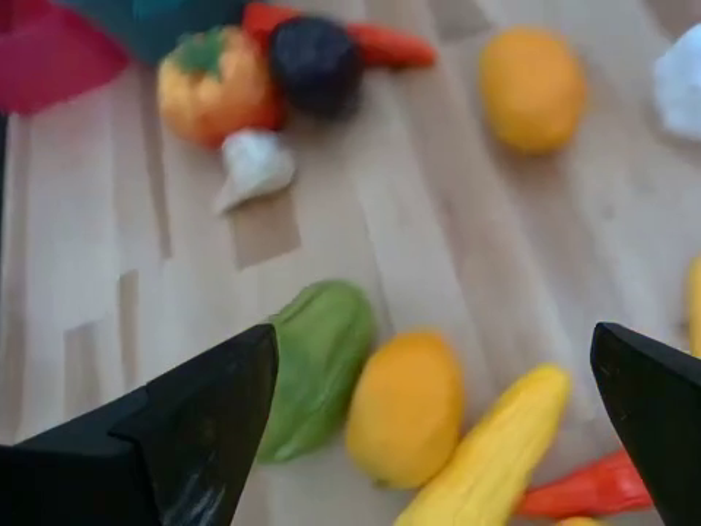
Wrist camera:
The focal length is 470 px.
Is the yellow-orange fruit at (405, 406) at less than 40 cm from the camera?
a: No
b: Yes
b

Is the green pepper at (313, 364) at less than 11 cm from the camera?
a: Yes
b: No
b

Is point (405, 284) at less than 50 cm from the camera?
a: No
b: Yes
b

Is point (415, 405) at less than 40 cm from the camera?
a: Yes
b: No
a

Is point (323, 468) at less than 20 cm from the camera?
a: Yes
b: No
b

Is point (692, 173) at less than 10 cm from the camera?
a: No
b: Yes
a

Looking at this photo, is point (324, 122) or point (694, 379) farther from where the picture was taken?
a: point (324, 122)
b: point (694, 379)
a

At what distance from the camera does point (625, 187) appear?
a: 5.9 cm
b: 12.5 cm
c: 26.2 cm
c

